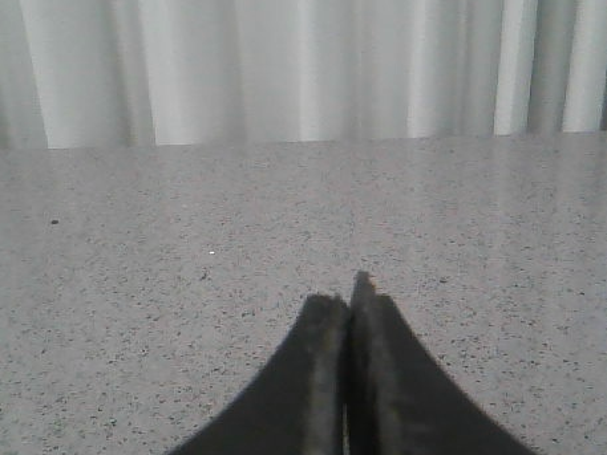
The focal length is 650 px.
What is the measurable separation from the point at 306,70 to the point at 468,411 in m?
0.700

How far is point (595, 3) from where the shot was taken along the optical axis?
711 millimetres

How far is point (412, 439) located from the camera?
0.074m

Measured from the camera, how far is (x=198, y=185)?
676 mm

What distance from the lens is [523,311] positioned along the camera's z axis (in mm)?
440

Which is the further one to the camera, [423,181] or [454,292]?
[423,181]

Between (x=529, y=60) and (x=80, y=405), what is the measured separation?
602 millimetres

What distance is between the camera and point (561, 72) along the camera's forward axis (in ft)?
2.496

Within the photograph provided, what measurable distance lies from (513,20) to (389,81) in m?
0.156

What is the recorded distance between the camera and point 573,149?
71.9 cm

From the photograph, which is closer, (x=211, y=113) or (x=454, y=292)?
(x=454, y=292)

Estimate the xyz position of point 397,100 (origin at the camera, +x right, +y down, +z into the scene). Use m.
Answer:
(0.114, -0.154, 0.775)

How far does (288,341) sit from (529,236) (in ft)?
1.556

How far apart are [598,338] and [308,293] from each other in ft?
0.645

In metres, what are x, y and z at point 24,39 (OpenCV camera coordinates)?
(-0.312, -0.213, 0.754)

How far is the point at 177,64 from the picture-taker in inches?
29.37

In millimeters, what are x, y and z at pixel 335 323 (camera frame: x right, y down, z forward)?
(5, 16, 107)

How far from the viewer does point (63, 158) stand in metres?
0.771

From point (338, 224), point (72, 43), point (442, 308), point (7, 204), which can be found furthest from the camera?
point (72, 43)

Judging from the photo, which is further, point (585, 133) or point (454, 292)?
point (585, 133)

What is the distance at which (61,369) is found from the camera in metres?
0.417

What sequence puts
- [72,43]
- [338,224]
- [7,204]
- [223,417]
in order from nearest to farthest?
[223,417], [338,224], [7,204], [72,43]

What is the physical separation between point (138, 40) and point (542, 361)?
1.895ft
